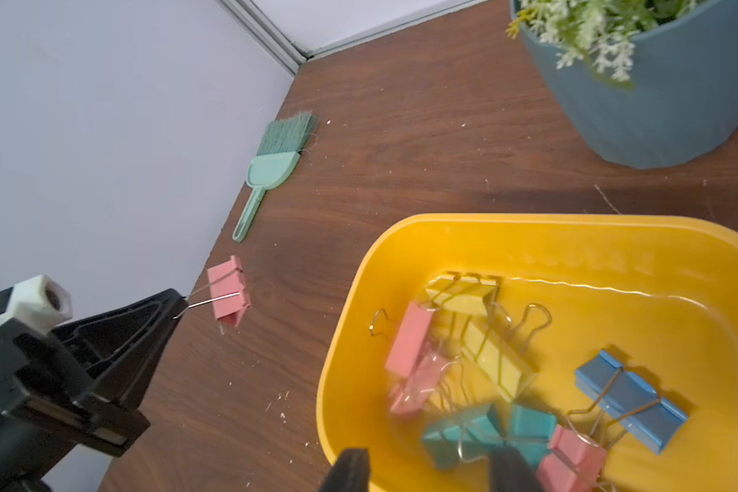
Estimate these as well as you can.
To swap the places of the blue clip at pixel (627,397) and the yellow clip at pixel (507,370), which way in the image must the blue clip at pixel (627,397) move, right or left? left
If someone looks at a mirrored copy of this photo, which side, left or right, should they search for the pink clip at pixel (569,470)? left
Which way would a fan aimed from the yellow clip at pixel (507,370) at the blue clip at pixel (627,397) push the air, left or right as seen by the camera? right
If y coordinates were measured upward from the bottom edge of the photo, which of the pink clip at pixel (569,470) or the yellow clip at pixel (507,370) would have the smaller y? the pink clip
